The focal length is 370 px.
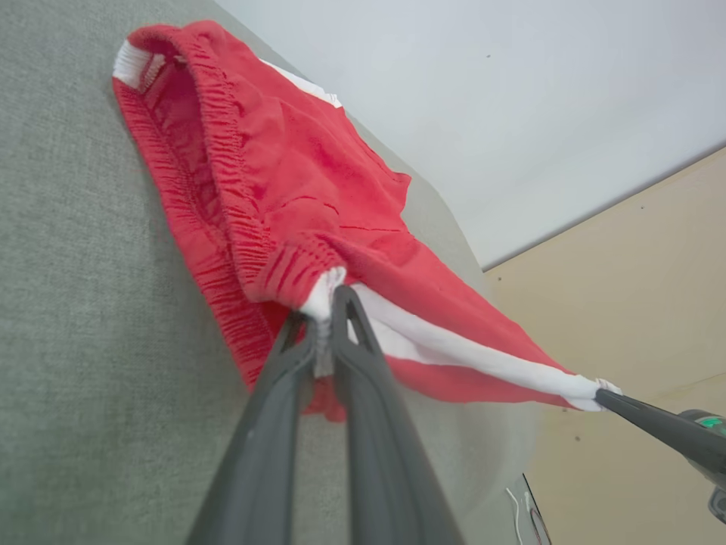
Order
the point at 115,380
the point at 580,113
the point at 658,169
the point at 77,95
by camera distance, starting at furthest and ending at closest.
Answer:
the point at 658,169 → the point at 580,113 → the point at 77,95 → the point at 115,380

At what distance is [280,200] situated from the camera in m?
0.176

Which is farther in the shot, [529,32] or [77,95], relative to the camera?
[529,32]

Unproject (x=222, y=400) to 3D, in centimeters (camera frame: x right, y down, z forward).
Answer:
(-6.1, 5.5, 15.0)

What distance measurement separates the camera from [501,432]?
0.449 metres

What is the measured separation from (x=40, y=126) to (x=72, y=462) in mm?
125

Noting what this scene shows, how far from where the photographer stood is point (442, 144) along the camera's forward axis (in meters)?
0.842

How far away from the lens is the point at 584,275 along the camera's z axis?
48.14 inches

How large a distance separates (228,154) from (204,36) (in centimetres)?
6.5

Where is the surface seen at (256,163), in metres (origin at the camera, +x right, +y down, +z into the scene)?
(-0.052, -0.054, 0.177)

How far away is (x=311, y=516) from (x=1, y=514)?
0.125m

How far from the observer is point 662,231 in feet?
3.701

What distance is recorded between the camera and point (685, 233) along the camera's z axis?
1089 mm

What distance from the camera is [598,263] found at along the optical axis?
120.7cm

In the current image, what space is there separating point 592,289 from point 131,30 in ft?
4.328

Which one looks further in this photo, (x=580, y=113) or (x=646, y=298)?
(x=646, y=298)

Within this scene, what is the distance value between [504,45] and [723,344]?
926mm

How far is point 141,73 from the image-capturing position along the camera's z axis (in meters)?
0.166

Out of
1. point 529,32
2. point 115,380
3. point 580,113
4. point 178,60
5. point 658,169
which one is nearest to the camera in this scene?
point 115,380

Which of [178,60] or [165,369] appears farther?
[178,60]

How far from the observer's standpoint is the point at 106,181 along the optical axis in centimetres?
14.0

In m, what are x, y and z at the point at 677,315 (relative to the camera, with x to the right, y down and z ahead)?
(0.852, 0.117, 1.053)

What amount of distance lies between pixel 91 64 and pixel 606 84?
3.250ft
